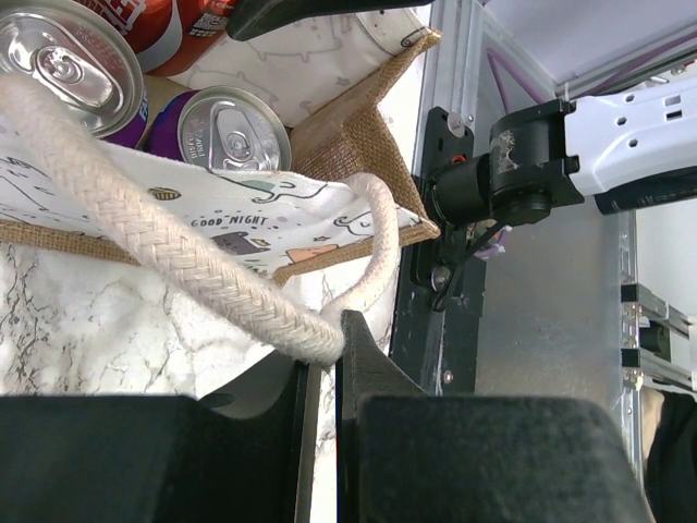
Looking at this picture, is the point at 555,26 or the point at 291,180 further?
the point at 555,26

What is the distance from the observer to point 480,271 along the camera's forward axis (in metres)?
0.480

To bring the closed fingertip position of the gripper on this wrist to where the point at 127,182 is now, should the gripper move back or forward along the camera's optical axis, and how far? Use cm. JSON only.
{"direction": "back", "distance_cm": 7.0}

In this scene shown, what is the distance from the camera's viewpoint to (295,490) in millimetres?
65

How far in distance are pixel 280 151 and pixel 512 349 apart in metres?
0.408

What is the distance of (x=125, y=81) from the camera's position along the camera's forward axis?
0.543 feet

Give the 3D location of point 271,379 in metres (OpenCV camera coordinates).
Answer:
(-0.016, 0.023, 0.086)

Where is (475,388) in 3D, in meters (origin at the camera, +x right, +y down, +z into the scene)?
(0.131, 0.129, 0.453)

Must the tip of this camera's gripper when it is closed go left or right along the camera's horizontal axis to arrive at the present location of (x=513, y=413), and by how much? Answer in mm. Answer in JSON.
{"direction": "right", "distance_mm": 20}

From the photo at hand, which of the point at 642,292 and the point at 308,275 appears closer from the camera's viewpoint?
the point at 308,275

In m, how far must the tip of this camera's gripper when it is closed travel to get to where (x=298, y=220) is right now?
0.066

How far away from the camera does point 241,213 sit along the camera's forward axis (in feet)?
0.599

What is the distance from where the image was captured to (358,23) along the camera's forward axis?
228 millimetres

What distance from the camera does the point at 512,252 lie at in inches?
20.90

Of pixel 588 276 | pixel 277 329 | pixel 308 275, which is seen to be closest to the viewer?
pixel 277 329

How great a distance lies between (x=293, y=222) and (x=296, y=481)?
14.8cm

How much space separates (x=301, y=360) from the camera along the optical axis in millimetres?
94

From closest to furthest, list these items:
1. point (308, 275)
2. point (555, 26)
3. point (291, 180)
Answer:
1. point (291, 180)
2. point (308, 275)
3. point (555, 26)

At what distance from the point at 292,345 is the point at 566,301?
607 millimetres

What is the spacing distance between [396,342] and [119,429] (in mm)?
370

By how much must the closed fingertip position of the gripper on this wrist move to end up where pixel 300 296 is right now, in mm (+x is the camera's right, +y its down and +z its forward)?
(-34, 5, 186)

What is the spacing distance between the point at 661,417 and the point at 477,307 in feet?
2.277

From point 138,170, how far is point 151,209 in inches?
2.77

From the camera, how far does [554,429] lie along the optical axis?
0.106ft

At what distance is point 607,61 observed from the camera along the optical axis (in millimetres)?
616

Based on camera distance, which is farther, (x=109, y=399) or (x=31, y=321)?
(x=31, y=321)

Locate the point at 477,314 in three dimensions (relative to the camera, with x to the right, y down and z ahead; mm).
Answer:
(137, 52, 468)
